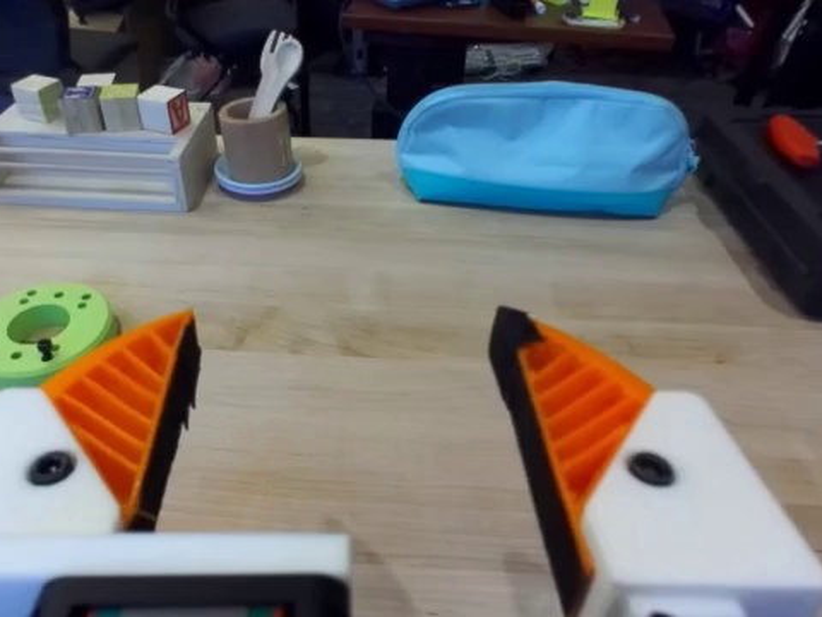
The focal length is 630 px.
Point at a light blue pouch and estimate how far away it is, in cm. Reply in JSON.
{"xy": [555, 146], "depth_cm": 50.4}
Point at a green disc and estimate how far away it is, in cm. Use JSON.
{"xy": [57, 311], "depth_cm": 41.3}
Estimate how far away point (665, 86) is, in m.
2.683
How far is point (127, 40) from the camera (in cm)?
216.9
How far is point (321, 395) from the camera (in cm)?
37.6
